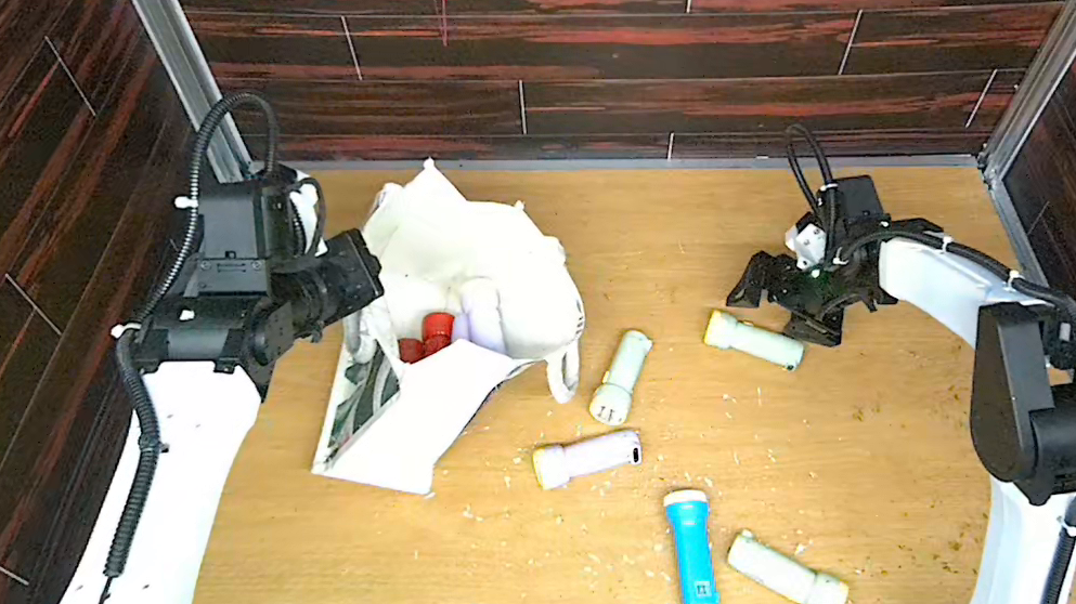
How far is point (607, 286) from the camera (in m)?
1.066
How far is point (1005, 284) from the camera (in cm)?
60.9
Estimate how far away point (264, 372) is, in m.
0.543
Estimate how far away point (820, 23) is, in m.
1.037
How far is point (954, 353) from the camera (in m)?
1.010
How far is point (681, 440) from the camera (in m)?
0.943
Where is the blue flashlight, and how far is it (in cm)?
(689, 523), 84.8 cm
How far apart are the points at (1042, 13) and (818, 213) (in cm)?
48.2
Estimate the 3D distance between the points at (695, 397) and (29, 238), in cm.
74.5
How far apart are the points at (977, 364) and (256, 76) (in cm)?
98.1
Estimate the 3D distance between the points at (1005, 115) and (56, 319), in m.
1.260
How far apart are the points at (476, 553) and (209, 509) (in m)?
0.439
